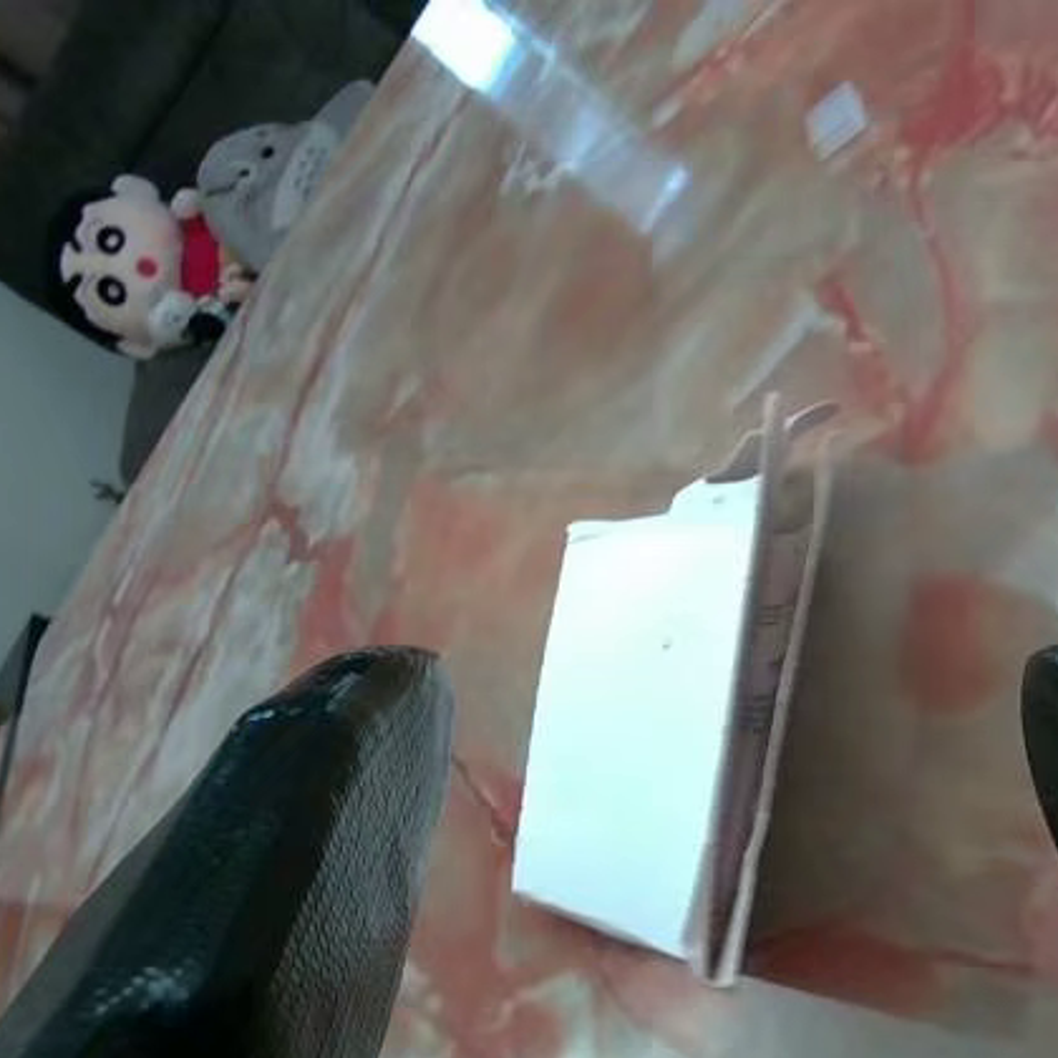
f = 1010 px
Can u tell how long the small white folded paper packet near [666, 731] is
Answer in centimeters.

9.4

How far does the small white folded paper packet near [666, 731] lie from the point of view of this shot (centimeters)?

19.0

